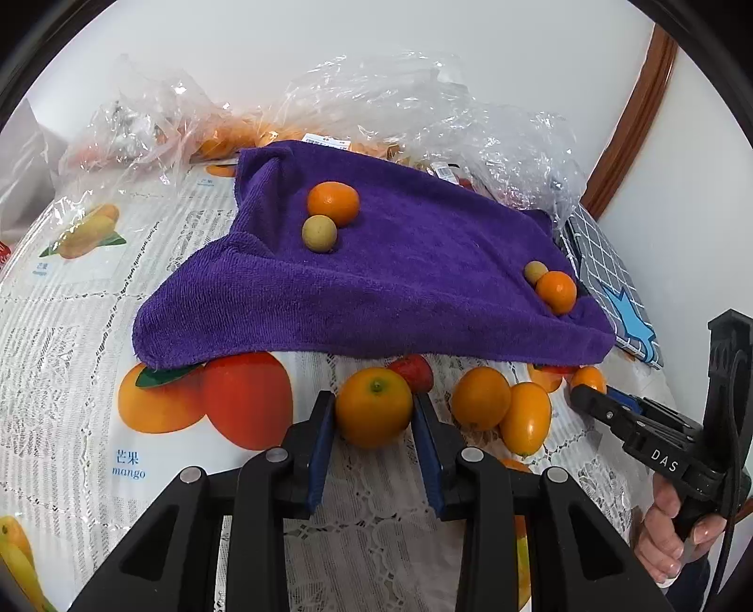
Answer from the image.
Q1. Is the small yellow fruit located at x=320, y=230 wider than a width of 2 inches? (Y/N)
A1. N

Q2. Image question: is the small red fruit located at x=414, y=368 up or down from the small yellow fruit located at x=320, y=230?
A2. Down

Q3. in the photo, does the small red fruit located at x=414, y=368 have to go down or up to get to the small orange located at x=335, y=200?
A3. Up

